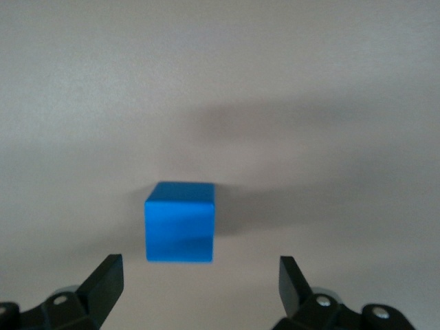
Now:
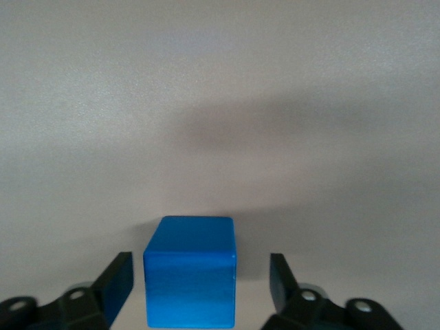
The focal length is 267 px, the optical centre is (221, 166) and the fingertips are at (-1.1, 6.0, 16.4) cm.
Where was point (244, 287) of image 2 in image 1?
[223, 242]
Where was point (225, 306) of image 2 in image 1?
[206, 246]
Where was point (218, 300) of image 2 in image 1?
[200, 241]
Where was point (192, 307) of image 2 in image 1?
[181, 246]
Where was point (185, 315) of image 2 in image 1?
[175, 252]
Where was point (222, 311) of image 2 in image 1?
[203, 250]
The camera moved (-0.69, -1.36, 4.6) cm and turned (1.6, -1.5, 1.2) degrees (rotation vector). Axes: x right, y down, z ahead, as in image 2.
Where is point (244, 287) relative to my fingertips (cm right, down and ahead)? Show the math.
Same point in image 1: (223, 242)
Lens distortion: small
Corrected for the turn = (223, 242) rotated by (-1.6, 1.5, -1.2) degrees = (232, 250)
Parallax in y = 250 - 287 = -37 px
Pixels from centre = 250 - 166 = 84 px
Depth = (focal length × move down - pixels from centre × move ahead) / parallax = (267 × (-1.36) - 84 × 4.6) / (-37) = (-363.12 - 386.4) / (-37) = -749.52 / (-37) = 20.3 cm
Right of the camera = (x - centre x) × depth / focal length = (244 - 221) × 20.3 / 267 = 1.7 cm
Down from the camera = (y - centre y) × depth / focal length = (287 - 166) × 20.3 / 267 = 9.2 cm
From the fingertips = (right, down, depth) - fingertips = (1.7, 9.2, 20.3) - (-1.1, 6.0, 16.4) = (2.8, 3.2, 3.9) cm
Is that point where the fingertips would close? no
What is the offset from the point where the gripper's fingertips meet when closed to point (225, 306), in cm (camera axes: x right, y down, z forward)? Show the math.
Same point in image 1: (206, 246)
Lens distortion: small
Corrected for the turn = (206, 246) rotated by (-1.6, 1.5, -1.2) degrees = (215, 254)
Parallax in y = 254 - 306 = -52 px
Pixels from centre = 254 - 166 = 88 px
Depth = (focal length × move down - pixels from centre × move ahead) / parallax = (267 × (-1.36) - 88 × 4.6) / (-52) = (-363.12 - 404.8) / (-52) = -767.92 / (-52) = 14.8 cm
Right of the camera = (x - centre x) × depth / focal length = (225 - 221) × 14.8 / 267 = 0.2 cm
Down from the camera = (y - centre y) × depth / focal length = (306 - 166) × 14.8 / 267 = 7.8 cm
From the fingertips = (right, down, depth) - fingertips = (0.2, 7.8, 14.8) - (-1.1, 6.0, 16.4) = (1.3, 1.8, -1.6) cm
Is that point where the fingertips would close? maybe
